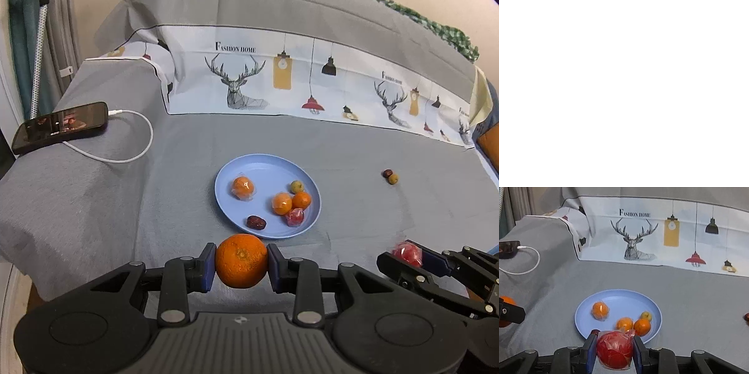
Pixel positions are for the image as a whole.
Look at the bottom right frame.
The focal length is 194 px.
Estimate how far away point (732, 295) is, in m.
0.512
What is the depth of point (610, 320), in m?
0.449
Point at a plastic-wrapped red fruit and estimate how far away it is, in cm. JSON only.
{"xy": [615, 350], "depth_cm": 12.0}
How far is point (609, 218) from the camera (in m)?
0.741
